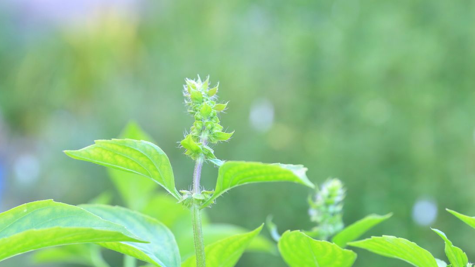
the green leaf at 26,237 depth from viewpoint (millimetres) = 239
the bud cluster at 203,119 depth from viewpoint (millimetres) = 265
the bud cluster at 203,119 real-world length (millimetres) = 26
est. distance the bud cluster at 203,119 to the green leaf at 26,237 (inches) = 3
